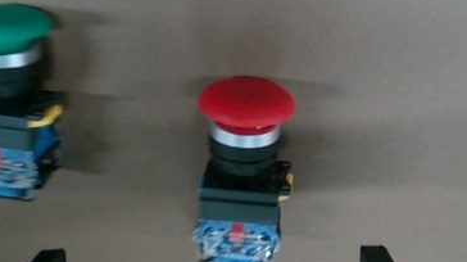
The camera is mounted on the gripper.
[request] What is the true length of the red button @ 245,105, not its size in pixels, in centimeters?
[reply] 4.0 cm
